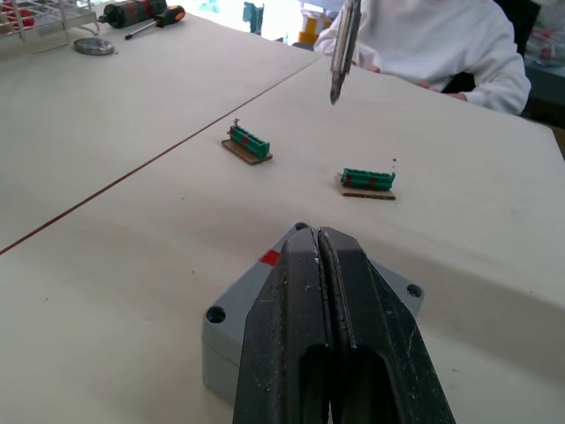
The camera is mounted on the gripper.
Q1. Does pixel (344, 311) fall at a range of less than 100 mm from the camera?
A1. Yes.

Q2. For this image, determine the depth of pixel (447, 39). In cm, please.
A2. About 89 cm.

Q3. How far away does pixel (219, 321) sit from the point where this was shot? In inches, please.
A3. Roughly 6 in from the viewpoint.

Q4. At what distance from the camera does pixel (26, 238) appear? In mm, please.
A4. Roughly 219 mm.

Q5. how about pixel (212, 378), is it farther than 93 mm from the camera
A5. Yes.

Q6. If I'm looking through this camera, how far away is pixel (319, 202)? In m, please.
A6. Approximately 0.29 m.

